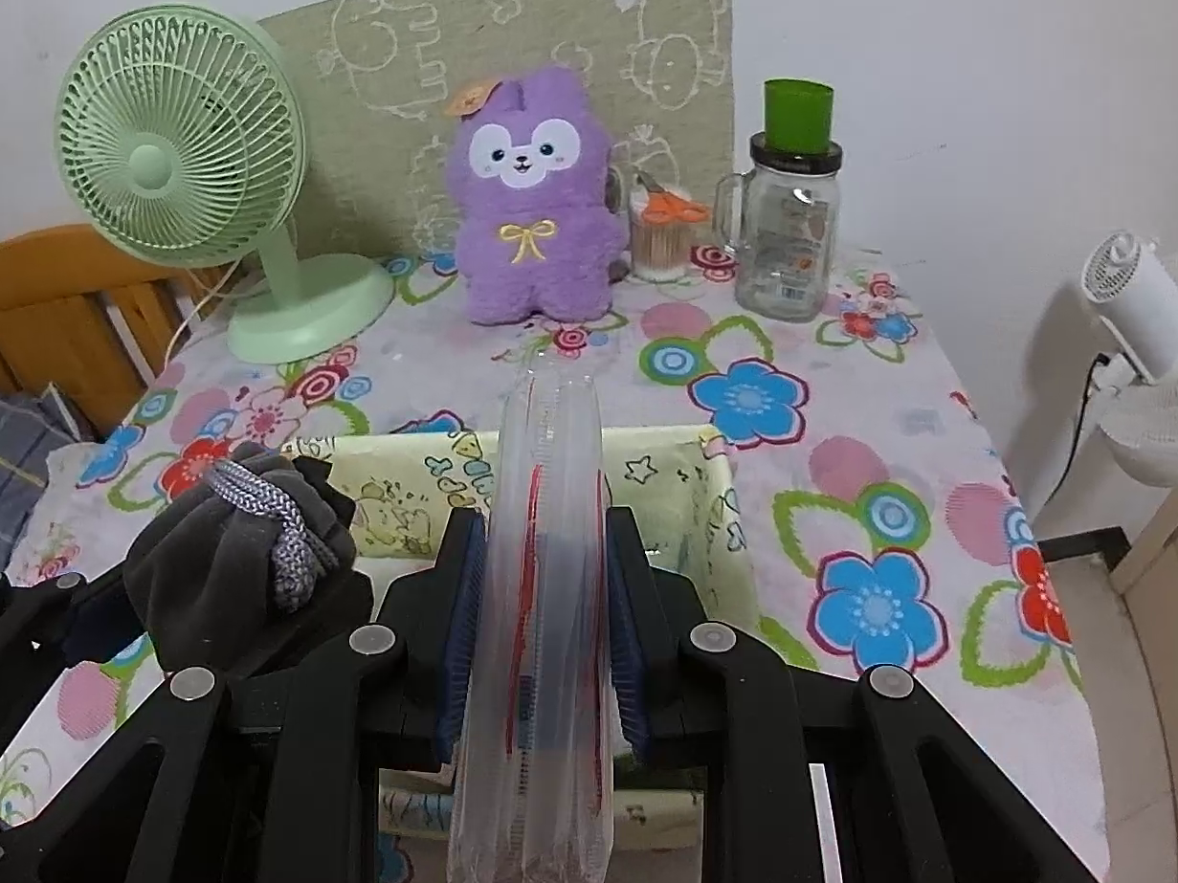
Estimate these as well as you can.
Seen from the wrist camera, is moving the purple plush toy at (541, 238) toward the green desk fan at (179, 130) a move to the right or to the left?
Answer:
left
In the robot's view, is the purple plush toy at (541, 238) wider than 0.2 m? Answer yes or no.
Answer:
no
